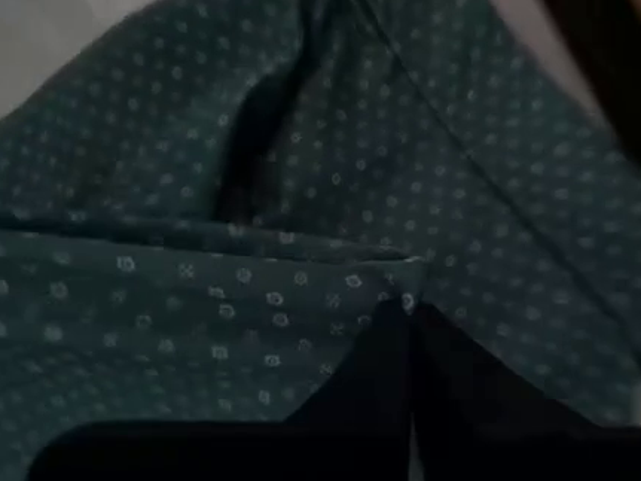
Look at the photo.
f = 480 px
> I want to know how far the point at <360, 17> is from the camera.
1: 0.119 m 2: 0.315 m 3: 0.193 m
3: 0.193 m
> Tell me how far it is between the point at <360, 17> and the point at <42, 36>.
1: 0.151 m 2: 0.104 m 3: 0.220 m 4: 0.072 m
1: 0.151 m
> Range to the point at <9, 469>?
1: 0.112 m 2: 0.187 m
2: 0.187 m
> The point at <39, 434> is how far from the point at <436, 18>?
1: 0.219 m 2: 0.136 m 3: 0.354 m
1: 0.219 m
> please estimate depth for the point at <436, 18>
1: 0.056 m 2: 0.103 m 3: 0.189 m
3: 0.189 m
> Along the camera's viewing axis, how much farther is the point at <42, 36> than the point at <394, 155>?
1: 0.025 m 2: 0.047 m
2: 0.047 m
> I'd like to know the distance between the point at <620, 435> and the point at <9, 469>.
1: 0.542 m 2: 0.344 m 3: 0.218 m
3: 0.218 m
